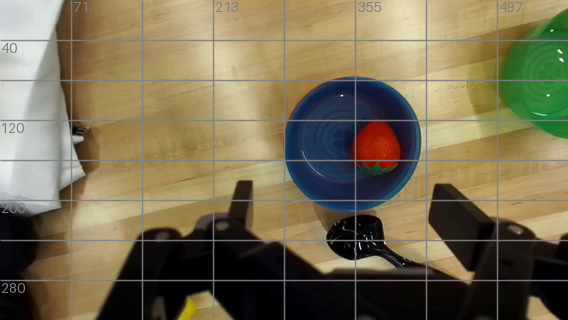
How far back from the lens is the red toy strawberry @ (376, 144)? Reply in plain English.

I'd estimate 0.285 m.

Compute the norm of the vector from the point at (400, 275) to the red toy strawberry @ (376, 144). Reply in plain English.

Around 0.203 m, point to point.

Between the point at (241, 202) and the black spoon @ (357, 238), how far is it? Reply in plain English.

Just about 0.242 m.

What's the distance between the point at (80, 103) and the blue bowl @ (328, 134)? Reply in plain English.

They're about 0.253 m apart.

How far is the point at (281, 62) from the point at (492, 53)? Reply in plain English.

My estimate is 0.211 m.

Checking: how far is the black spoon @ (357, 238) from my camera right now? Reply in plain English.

Approximately 0.345 m.

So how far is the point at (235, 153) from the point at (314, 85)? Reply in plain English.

Just about 0.108 m.

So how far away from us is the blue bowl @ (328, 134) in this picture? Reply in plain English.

Roughly 0.322 m from the viewpoint.

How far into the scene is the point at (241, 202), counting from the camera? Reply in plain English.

About 0.133 m.

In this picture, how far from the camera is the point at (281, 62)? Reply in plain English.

It's about 0.325 m away.

